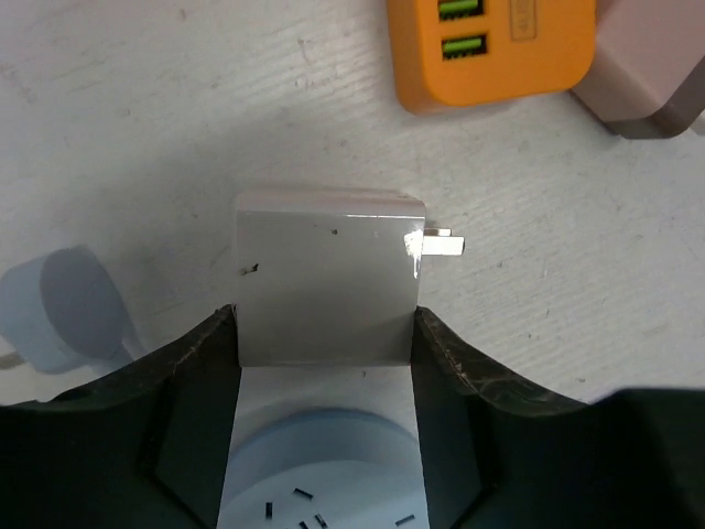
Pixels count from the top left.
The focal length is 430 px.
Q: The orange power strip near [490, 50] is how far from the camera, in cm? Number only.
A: 11.5
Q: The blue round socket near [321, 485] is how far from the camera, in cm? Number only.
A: 15.0
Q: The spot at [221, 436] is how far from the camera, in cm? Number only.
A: 11.5
